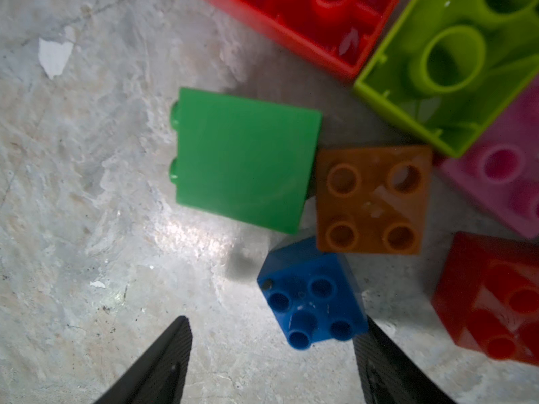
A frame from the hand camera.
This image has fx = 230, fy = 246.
Suppose this photo were printed on window glass so it reads correctly from indoors. Seen from outdoors, is the green brick located at 239,171 to the left or right of the lego located at 509,295?
Answer: right
If the orange brick located at 372,182 got shoved away from the green brick located at 239,171, would it move to the right from the camera's view?
Answer: yes
If a push sent the lego located at 509,295 sliding toward the blue brick located at 307,282, which direction would it head from the camera's viewpoint, left or right?
Answer: left
